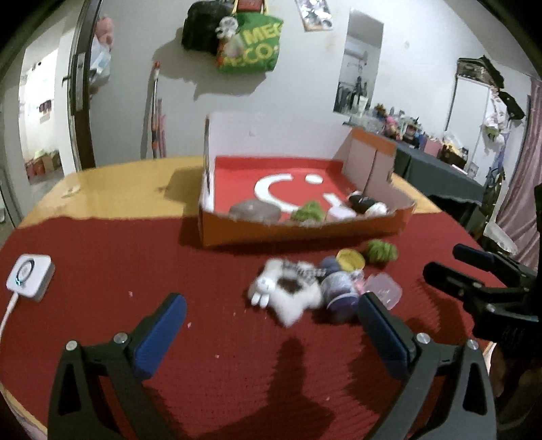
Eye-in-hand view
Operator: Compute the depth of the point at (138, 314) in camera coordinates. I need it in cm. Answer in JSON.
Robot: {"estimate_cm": 13.5}
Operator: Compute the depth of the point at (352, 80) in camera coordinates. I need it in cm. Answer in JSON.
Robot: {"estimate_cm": 300.1}
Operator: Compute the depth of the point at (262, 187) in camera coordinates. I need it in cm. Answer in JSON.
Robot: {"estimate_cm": 31.7}
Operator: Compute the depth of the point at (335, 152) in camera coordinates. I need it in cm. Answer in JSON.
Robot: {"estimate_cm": 37.8}
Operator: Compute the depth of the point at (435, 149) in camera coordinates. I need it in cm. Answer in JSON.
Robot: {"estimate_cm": 112.7}
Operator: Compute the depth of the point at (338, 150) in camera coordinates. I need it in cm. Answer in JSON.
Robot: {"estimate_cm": 37.7}
